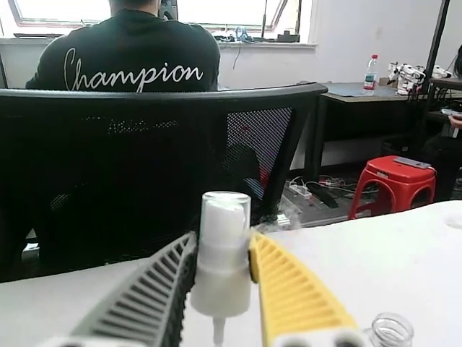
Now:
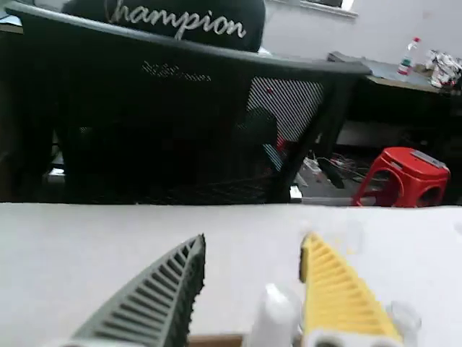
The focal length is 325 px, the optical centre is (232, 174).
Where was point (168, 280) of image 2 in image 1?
on the gripper
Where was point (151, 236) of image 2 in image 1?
hidden
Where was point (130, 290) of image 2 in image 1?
on the gripper
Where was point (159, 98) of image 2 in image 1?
[128, 152]
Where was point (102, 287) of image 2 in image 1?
out of view
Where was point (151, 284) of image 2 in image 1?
on the gripper
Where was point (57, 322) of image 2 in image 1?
out of view
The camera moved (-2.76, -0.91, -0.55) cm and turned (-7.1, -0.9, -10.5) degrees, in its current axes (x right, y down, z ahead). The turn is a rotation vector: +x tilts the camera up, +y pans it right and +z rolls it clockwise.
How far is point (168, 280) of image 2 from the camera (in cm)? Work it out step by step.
Same point in image 1: it moves with the camera, so can't triangulate
Depth ≈ 9.6 cm
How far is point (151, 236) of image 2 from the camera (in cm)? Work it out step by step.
Same point in image 1: hidden, so can't triangulate
Depth ≈ 44.0 cm
